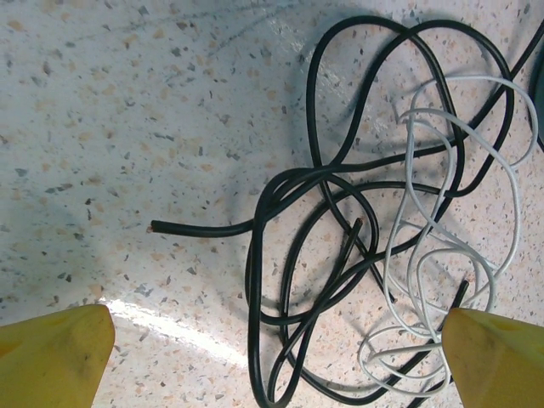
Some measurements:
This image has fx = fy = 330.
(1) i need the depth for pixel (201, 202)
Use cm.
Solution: 11.6 centimetres
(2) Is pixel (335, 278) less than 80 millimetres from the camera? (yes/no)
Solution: no
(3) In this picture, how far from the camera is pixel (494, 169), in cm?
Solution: 18.1 centimetres
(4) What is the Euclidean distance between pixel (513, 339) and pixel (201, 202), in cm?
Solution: 9.4 centimetres
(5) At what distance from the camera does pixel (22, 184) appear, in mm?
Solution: 94 millimetres
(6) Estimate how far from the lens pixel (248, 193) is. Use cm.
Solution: 12.3 centimetres
